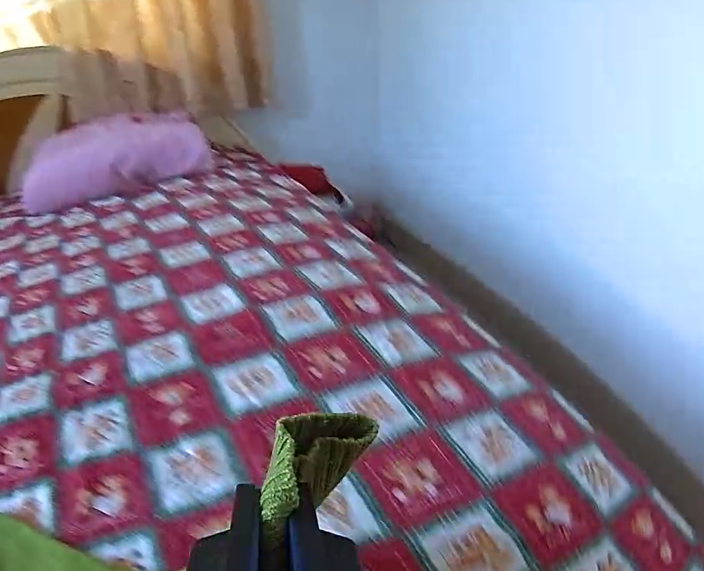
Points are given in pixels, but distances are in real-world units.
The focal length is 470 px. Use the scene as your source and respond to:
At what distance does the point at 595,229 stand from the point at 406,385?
0.97 metres

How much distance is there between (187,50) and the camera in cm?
144.5

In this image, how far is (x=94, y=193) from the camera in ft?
3.59

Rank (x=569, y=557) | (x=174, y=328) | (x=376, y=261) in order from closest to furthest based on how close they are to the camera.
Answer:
(x=569, y=557) → (x=174, y=328) → (x=376, y=261)

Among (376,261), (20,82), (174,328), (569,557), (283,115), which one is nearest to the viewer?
(569,557)

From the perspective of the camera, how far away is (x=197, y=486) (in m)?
0.38

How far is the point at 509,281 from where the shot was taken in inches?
61.64

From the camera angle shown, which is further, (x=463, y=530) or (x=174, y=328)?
(x=174, y=328)

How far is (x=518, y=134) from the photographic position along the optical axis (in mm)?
1377

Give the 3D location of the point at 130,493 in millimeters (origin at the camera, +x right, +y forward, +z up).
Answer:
(-204, 366, -191)

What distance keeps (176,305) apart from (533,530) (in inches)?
21.80

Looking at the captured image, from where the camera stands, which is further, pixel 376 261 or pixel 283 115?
pixel 283 115

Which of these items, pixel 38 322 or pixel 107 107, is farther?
pixel 107 107

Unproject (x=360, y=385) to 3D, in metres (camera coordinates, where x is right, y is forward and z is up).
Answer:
(0.010, 0.516, -0.112)

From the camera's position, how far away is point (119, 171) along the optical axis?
3.664 ft

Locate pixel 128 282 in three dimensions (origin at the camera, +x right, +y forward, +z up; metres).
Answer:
(-0.369, 0.715, 0.016)

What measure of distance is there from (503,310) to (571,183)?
54.6cm

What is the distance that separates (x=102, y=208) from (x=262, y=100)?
86.5cm

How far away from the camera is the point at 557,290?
1370 mm

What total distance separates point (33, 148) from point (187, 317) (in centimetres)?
126.7

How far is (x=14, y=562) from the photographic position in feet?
0.86

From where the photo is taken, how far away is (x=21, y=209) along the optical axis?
1.12 m

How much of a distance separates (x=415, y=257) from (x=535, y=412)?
154.7cm
